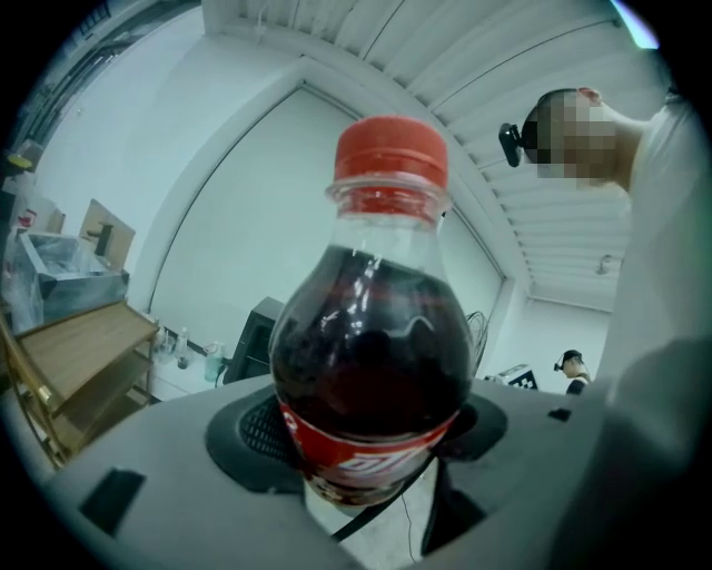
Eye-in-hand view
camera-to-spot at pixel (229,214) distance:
840 mm.
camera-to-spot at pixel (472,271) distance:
1834 mm.
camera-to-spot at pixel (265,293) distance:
973 mm.
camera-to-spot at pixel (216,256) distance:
834 mm.
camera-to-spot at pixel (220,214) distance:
817 mm.
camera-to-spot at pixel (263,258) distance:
952 mm.
